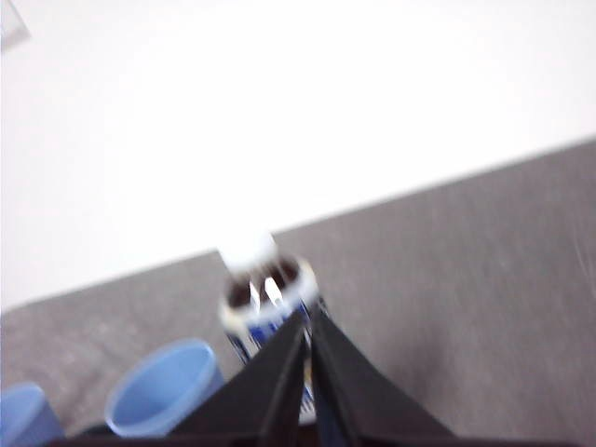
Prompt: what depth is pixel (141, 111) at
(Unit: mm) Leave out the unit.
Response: 734

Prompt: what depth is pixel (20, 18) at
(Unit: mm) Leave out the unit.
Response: 687

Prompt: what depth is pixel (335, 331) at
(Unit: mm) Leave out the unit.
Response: 105

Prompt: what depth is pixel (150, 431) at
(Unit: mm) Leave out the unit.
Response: 272

